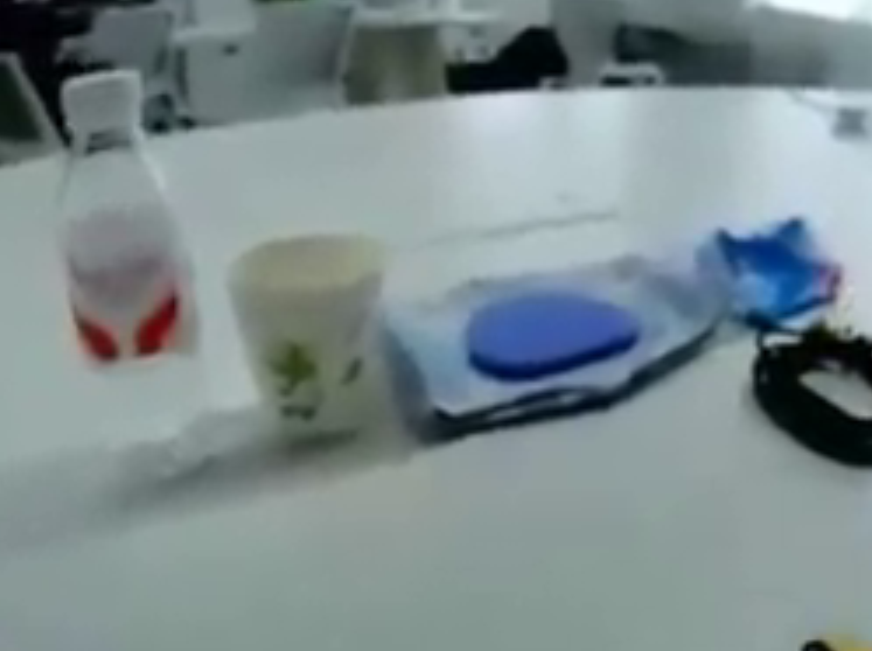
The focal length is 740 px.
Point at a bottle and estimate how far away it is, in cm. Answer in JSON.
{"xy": [134, 309], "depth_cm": 28.6}
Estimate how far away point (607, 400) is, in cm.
37.2
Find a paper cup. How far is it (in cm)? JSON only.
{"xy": [306, 292], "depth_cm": 30.9}
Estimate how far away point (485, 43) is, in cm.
315.1
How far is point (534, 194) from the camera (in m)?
0.69
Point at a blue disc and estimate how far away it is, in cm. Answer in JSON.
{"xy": [548, 334], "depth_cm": 41.0}
